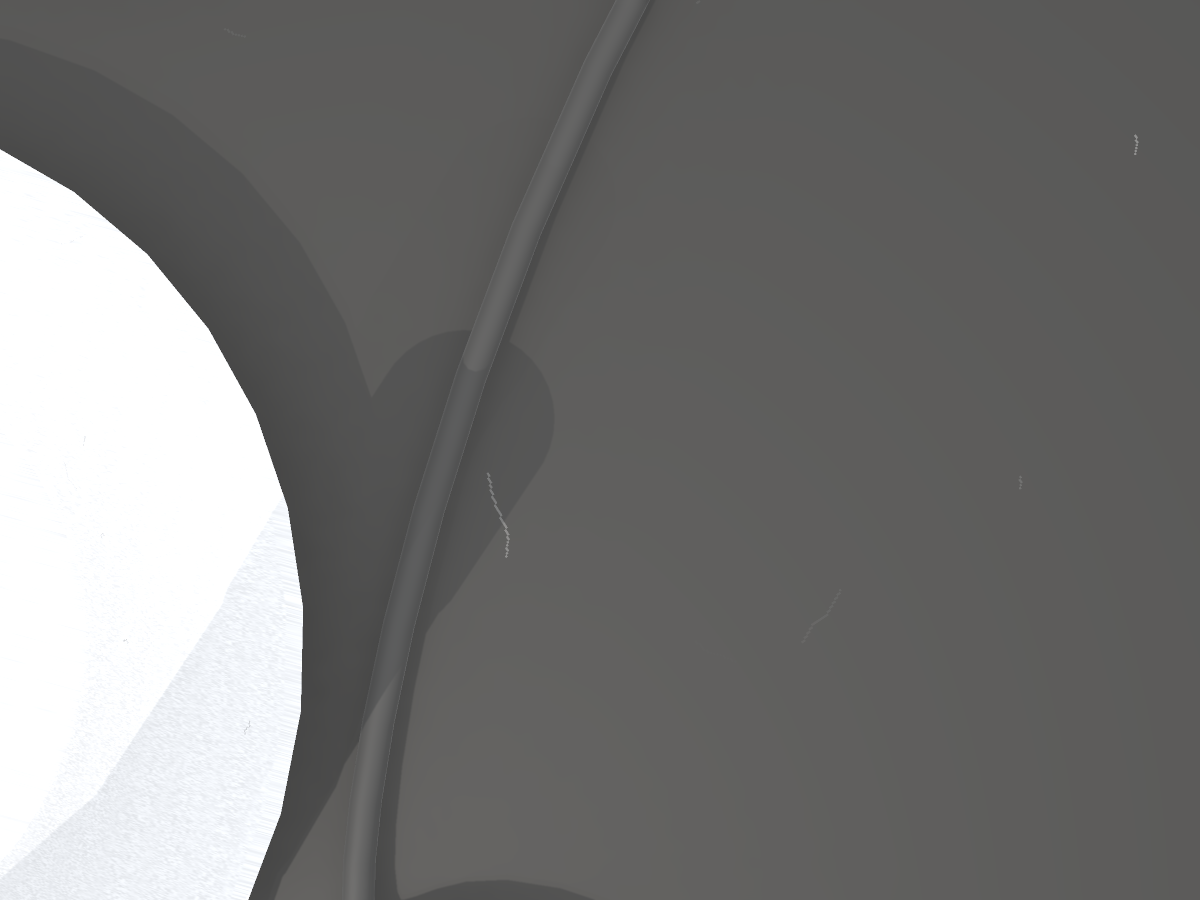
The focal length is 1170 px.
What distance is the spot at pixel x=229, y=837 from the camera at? Maybe 22.2 cm.
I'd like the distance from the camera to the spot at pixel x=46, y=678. 23.7 cm from the camera.
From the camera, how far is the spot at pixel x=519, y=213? The spot at pixel x=519, y=213 sits about 24.3 cm away.
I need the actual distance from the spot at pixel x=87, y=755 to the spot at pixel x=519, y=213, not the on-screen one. Looks like 14.0 cm.
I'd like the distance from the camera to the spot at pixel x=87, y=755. It's about 23.4 cm away.
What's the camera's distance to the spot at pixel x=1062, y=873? 23.7 cm from the camera.
